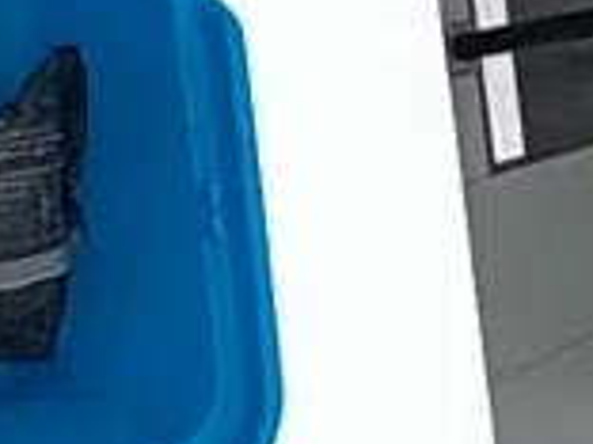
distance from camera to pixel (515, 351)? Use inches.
Somewhere near 69.0 in.
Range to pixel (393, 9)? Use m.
Around 0.355 m.
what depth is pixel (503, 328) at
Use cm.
Its depth is about 172.4 cm.
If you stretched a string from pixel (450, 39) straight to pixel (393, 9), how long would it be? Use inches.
About 51.0 in, straight-line.
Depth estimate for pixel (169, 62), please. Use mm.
203 mm, roughly.
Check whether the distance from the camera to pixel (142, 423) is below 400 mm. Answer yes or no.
Yes.
